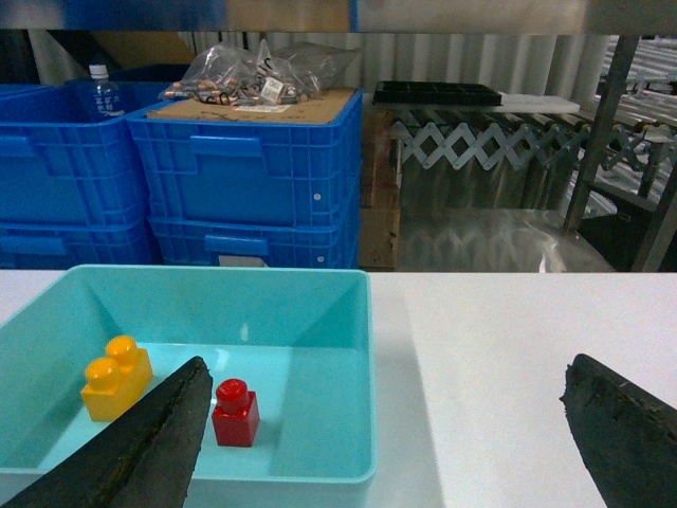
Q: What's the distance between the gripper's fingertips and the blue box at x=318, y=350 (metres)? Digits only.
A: 0.39
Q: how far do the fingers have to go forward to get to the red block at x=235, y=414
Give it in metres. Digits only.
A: 0.16
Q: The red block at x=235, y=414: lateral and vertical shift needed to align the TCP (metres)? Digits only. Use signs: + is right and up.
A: (-0.10, -0.21)
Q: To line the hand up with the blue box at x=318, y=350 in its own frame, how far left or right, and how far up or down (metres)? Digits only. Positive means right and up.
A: (-0.04, -0.26)
